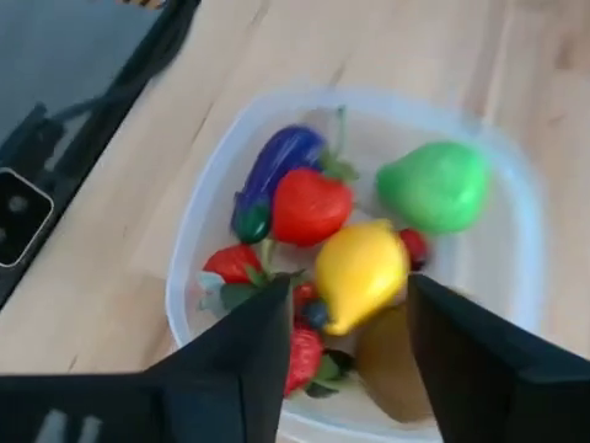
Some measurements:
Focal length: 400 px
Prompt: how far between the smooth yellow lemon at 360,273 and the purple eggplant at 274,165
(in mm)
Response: It comes to 72 mm.

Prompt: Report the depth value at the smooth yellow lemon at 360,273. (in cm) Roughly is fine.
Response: That's 18 cm.

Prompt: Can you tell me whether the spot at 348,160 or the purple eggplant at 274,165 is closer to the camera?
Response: The purple eggplant at 274,165 is closer to the camera.

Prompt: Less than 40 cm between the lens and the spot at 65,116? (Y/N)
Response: Y

